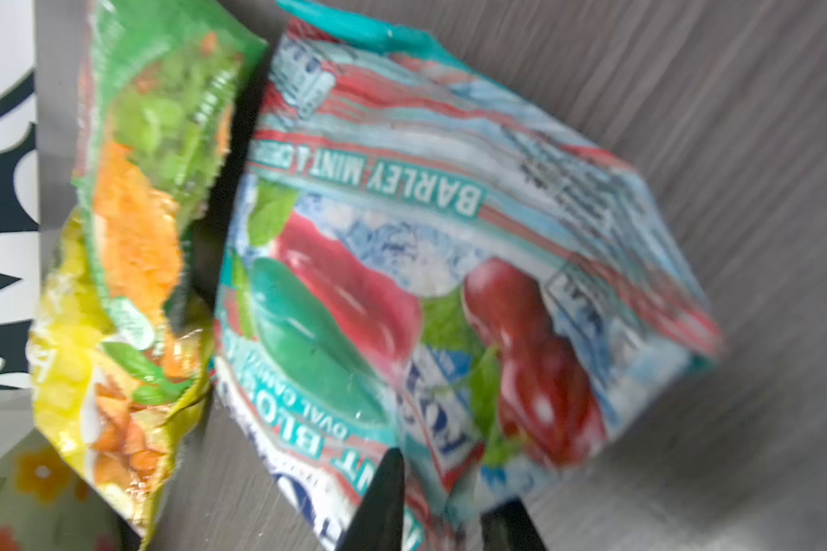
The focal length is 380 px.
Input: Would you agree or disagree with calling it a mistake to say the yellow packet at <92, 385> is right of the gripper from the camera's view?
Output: Agree
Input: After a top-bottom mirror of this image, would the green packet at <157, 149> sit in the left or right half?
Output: Left
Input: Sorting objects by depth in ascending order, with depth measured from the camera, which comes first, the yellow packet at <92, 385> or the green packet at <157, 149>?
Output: The green packet
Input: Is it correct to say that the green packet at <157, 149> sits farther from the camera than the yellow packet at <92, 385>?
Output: No
